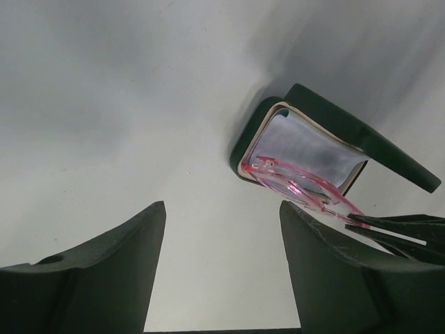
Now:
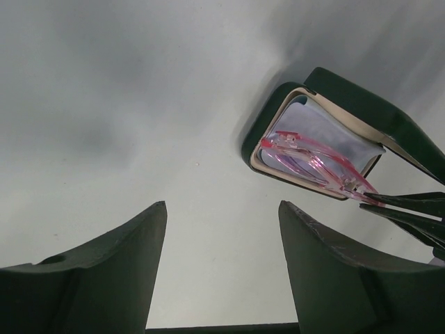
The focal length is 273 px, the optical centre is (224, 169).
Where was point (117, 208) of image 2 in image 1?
[113, 214]
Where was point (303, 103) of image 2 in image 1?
[285, 115]
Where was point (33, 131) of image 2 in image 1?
[36, 145]
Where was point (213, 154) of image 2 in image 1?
[203, 164]
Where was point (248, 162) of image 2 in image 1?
[236, 171]
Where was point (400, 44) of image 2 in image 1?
[377, 59]
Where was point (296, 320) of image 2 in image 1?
[293, 324]
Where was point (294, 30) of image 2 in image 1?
[275, 50]
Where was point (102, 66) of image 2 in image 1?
[99, 86]
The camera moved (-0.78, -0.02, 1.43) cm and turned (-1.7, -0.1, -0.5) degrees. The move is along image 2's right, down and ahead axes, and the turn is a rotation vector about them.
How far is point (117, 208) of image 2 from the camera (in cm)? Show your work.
Same point in image 1: (113, 214)
Lens distortion: small
Corrected for the turn = (113, 214) rotated by (1.7, 0.1, 0.5) degrees = (114, 205)
Shift in x = 114 - 117 = -3 px, too small to triangulate
Estimated depth ≈ 17.8 cm
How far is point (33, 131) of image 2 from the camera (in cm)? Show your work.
Same point in image 1: (36, 145)
Lens distortion: small
Corrected for the turn = (36, 145) rotated by (1.7, 0.1, 0.5) degrees = (36, 135)
Shift in y = 135 - 131 = 4 px, too small to triangulate
Estimated depth ≈ 13.2 cm
